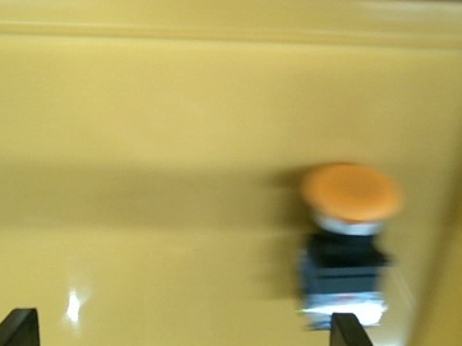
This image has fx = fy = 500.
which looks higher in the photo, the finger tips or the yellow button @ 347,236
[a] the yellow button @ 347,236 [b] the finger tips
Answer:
a
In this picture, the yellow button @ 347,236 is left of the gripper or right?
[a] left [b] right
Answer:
b
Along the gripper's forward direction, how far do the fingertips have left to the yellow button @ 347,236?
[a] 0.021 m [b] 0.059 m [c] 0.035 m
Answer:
b
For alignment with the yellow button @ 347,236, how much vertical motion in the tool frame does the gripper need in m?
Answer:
up 0.010 m
